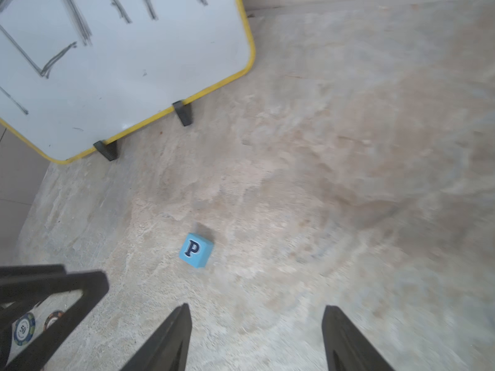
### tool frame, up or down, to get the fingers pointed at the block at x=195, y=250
Move the gripper down.

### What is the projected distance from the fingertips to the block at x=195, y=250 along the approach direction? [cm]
The block at x=195, y=250 is 13 cm ahead.

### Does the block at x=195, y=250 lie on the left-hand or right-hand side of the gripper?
Left for the block at x=195, y=250.

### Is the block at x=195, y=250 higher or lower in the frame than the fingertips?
The block at x=195, y=250 is higher in the frame.

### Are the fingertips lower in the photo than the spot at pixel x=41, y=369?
No.

